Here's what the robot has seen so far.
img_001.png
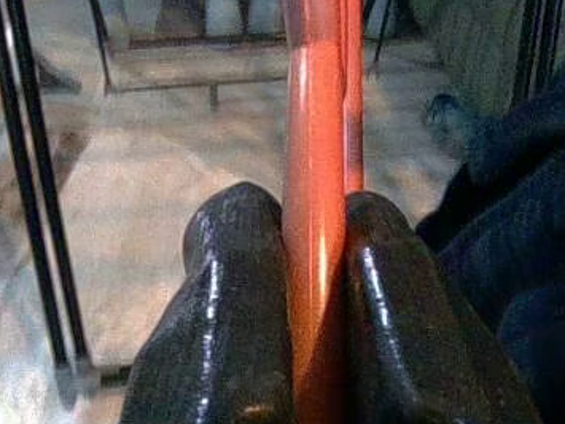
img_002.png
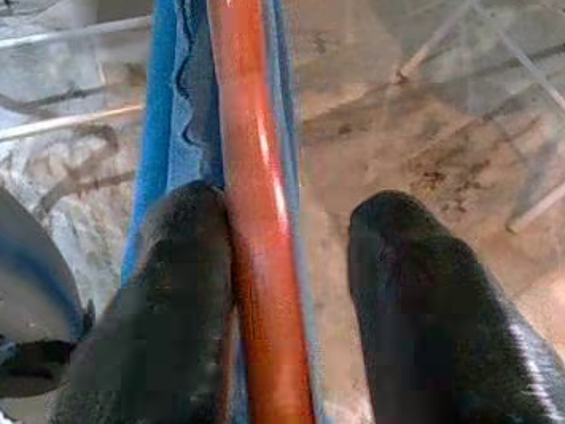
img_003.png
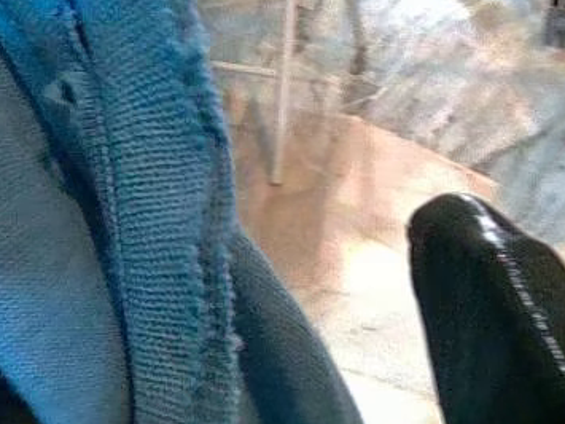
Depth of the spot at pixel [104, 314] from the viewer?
6.5 centimetres
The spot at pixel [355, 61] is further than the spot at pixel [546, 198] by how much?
30.3 centimetres
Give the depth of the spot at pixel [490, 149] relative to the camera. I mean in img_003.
105.5 centimetres
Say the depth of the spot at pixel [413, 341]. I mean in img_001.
6.4 centimetres
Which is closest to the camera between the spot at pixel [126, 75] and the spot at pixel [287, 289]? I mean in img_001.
the spot at pixel [287, 289]
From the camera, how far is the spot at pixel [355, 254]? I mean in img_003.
97.0 centimetres
